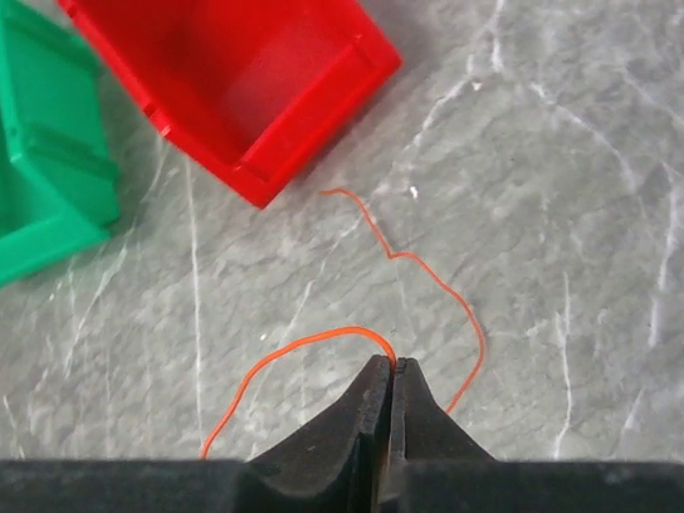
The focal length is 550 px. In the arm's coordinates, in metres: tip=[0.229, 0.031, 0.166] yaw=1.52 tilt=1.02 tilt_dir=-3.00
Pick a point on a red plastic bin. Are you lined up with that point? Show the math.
Red plastic bin: at (249, 74)
Spot straight below the gripper: (494, 366)
Gap right in the image ≈ -0.158 m
Gap up in the image ≈ 0.194 m
Image right, in the arm's axes = (cos(yaw), sin(yaw)) = (cos(1.52), sin(1.52)) = (0.051, 0.999)
Image up, in the arm's axes = (-sin(yaw), cos(yaw)) = (-0.999, 0.051)
Move = gap right × image right + gap up × image up = -0.158 × (0.051, 0.999) + 0.194 × (-0.999, 0.051) = (-0.202, -0.148) m
Target = tip + move = (0.229, 0.031) + (-0.202, -0.148) = (0.027, -0.117) m
Distance to move = √((-0.202)² + (-0.148)²) = 0.250 m
Lined up (within 0.02 m)? 0.250 ≥ 0.02, so no
